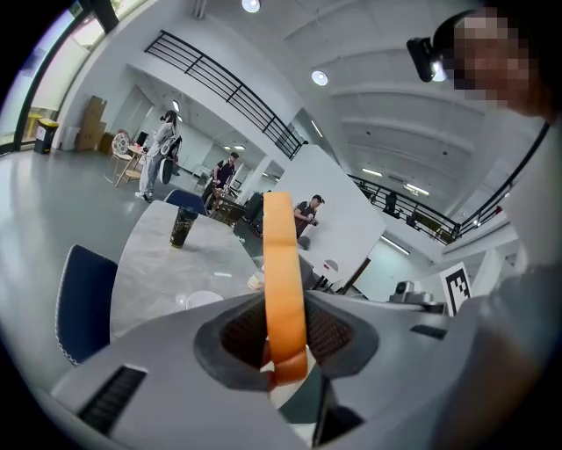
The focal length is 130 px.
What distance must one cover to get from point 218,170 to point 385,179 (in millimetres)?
7079

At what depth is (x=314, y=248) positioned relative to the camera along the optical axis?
312.3 centimetres

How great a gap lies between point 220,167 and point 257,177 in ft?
5.912

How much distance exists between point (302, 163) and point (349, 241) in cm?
280.9

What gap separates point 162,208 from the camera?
66.1 centimetres

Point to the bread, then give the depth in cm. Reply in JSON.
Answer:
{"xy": [281, 264], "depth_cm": 9.6}

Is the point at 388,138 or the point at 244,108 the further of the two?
the point at 388,138

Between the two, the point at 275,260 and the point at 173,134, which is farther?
the point at 173,134

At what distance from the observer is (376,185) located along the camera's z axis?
4036 mm

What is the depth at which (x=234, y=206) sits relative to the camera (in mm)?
2311

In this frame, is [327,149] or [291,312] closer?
[291,312]

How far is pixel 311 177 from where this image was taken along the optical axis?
367.8cm

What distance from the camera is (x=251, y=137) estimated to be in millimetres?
3548

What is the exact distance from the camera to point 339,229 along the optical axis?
288.4 centimetres

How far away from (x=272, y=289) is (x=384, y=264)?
5363 millimetres

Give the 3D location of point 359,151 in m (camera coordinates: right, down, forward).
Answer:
(3.706, -3.529, 5.282)

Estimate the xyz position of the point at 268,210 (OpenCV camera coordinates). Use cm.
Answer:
(-1.1, -1.3, 10.8)

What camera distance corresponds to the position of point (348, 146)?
5.477 metres
